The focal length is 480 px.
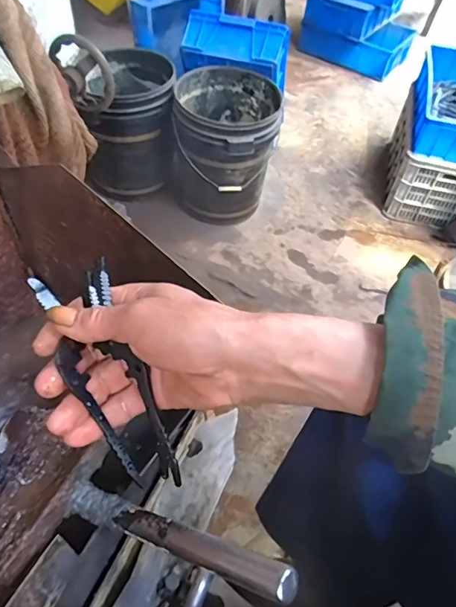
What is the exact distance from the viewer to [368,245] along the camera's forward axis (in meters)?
1.906

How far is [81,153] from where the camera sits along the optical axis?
0.679 metres

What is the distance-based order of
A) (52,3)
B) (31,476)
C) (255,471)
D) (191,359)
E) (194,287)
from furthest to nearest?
1. (52,3)
2. (255,471)
3. (194,287)
4. (31,476)
5. (191,359)

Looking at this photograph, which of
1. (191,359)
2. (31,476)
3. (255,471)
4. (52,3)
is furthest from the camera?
(52,3)

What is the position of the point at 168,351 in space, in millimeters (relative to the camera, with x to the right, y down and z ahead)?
(-35, 28, 280)

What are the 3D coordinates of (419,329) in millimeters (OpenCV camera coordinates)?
(109, 15, 275)

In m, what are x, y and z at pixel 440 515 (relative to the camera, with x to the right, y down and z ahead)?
(0.154, 0.154, 0.350)

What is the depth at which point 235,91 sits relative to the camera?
1822mm

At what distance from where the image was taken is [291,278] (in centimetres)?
174.6

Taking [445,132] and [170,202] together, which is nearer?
[445,132]

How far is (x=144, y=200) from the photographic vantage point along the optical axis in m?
1.980

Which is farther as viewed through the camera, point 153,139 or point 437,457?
point 153,139

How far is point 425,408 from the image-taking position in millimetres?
273

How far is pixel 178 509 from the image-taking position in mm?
525

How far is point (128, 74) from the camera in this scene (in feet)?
6.212

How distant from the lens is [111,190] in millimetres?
1964

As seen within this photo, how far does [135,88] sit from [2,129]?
5.026 ft

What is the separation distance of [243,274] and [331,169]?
825 millimetres

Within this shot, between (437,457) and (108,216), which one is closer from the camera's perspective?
(437,457)

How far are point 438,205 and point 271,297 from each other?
0.797 meters

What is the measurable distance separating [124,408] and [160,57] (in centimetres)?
178.7

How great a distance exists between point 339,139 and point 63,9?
1.369 m

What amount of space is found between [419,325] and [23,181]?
1.338 feet
